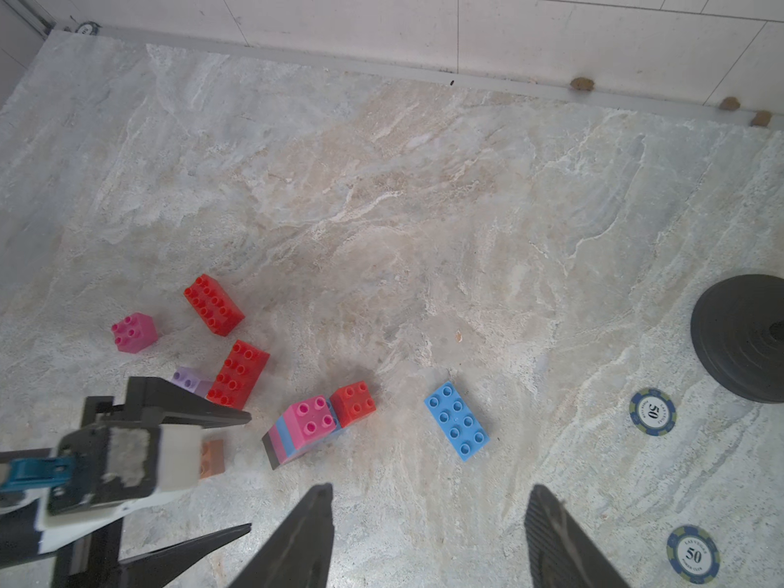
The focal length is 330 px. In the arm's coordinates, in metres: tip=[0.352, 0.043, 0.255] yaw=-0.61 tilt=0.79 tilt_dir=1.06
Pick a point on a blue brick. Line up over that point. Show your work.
Blue brick: pixel (464, 433)
Going straight down, the gripper lands at: (452, 451)
Error right in the image ~ 0.013 m
Error up in the image ~ 0.015 m
Image right, in the arm's axes = (cos(yaw), sin(yaw)) = (cos(-0.61), sin(-0.61)) = (0.820, -0.573)
Image up, in the arm's axes = (-sin(yaw), cos(yaw)) = (0.573, 0.820)
Move = error right * image right + error up * image up = 0.013 * (0.820, -0.573) + 0.015 * (0.573, 0.820) = (0.019, 0.005) m
Goal = tip + move = (0.352, 0.043) + (0.019, 0.005) = (0.371, 0.048) m
Distance to move = sqrt(0.019**2 + 0.005**2) = 0.01965 m
Lined up to begin with (within 0.02 m)? 0.01965 < 0.02, so yes
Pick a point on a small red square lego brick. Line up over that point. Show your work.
Small red square lego brick: pixel (207, 297)
Going straight down, the gripper lands at: (452, 451)
Error right in the image ~ -0.274 m
Error up in the image ~ 0.151 m
Image right, in the arm's axes = (cos(yaw), sin(yaw)) = (cos(-0.61), sin(-0.61)) = (0.820, -0.573)
Image up, in the arm's axes = (-sin(yaw), cos(yaw)) = (0.573, 0.820)
Move = error right * image right + error up * image up = -0.274 * (0.820, -0.573) + 0.151 * (0.573, 0.820) = (-0.138, 0.281) m
Goal = tip + move = (0.352, 0.043) + (-0.138, 0.281) = (0.214, 0.324) m
Distance to move = sqrt((-0.138)**2 + 0.281**2) = 0.313 m
Lined up to begin with (within 0.02 m)? 0.313 >= 0.02, so no
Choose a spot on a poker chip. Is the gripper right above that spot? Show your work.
Poker chip: pixel (651, 405)
Going straight down, the gripper lands at: (452, 451)
Error right in the image ~ 0.190 m
Error up in the image ~ 0.040 m
Image right, in the arm's axes = (cos(yaw), sin(yaw)) = (cos(-0.61), sin(-0.61)) = (0.820, -0.573)
Image up, in the arm's axes = (-sin(yaw), cos(yaw)) = (0.573, 0.820)
Move = error right * image right + error up * image up = 0.190 * (0.820, -0.573) + 0.040 * (0.573, 0.820) = (0.179, -0.076) m
Goal = tip + move = (0.352, 0.043) + (0.179, -0.076) = (0.531, -0.033) m
Distance to move = sqrt(0.179**2 + (-0.076)**2) = 0.194 m
Lined up (within 0.02 m)? 0.194 >= 0.02, so no
